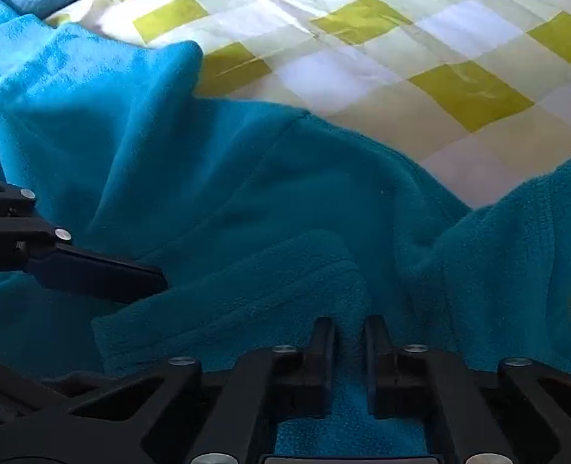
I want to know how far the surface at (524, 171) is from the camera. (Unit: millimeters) 203 millimeters.
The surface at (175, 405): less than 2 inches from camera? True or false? False.
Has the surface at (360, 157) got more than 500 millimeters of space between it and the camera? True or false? False.
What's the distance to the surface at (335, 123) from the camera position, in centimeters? 23.7 centimeters.
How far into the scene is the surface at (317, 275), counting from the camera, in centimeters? 17.0 centimeters.
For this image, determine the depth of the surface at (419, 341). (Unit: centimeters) 14.8 centimeters.
